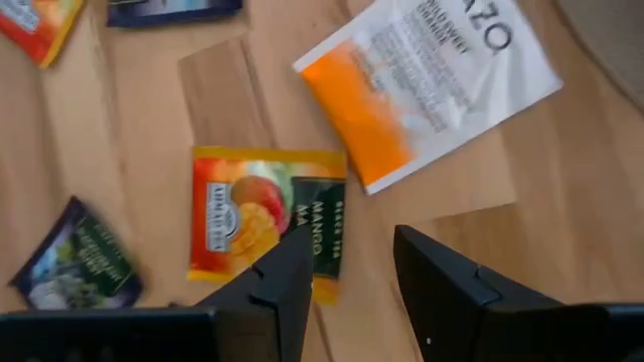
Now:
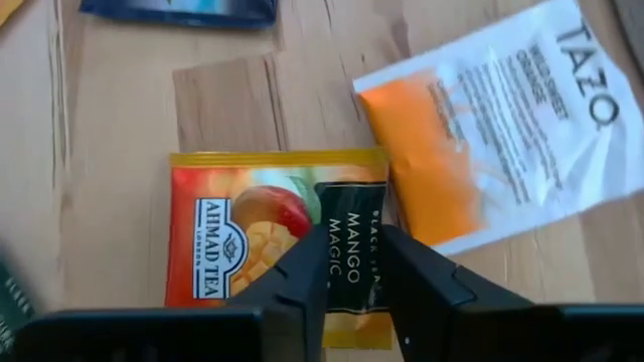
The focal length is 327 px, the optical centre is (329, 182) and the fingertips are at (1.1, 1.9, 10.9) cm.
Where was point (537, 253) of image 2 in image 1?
[462, 168]
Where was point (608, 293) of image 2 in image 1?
[526, 190]
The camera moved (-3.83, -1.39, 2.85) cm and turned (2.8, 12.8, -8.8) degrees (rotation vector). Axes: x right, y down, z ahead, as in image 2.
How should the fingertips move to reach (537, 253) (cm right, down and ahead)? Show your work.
Same point in image 1: (462, 168)
Lens distortion: small
With the camera's turn undone = (462, 168) rotated by (-2.8, -12.8, 8.8) degrees = (382, 198)
Shift in x = 382 − 537 = -155 px
Pixels from centre = 382 − 329 = 53 px
Depth = (focal length × move right − pixels from centre × move ahead) ÷ shift = (327 × (-3.83) − 53 × 2.85) ÷ (-155) = (-1252.41 − 151.05) ÷ (-155) = -1403.46 ÷ (-155) = 9.1 cm
Right of the camera = (x − centre x) × depth ÷ focal length = (537 − 329) × 9.1 ÷ 327 = 5.8 cm
Down from the camera = (y − centre y) × depth ÷ focal length = (253 − 182) × 9.1 ÷ 327 = 2.0 cm
Offset = (right, down, depth) − fingertips = (5.8, 2.0, 9.1) − (1.1, 1.9, 10.9) = (4.7, 0.1, -1.8) cm
Between the fingers? maybe
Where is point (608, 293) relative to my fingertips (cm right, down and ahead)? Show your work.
Same point in image 1: (526, 190)
Lens distortion: small
With the camera's turn undone = (526, 190) rotated by (-2.8, -12.8, 8.8) degrees = (434, 226)
Shift in x = 434 − 608 = -174 px
Pixels from centre = 434 − 329 = 105 px
Depth = (focal length × move right − pixels from centre × move ahead) ÷ shift = (327 × (-3.83) − 105 × 2.85) ÷ (-174) = (-1252.41 − 299.25) ÷ (-174) = -1551.66 ÷ (-174) = 8.9 cm
Right of the camera = (x − centre x) × depth ÷ focal length = (608 − 329) × 8.9 ÷ 327 = 7.6 cm
Down from the camera = (y − centre y) × depth ÷ focal length = (293 − 182) × 8.9 ÷ 327 = 3.0 cm
Offset = (right, down, depth) − fingertips = (7.6, 3.0, 8.9) − (1.1, 1.9, 10.9) = (6.5, 1.1, -2.0) cm
Between the fingers? no
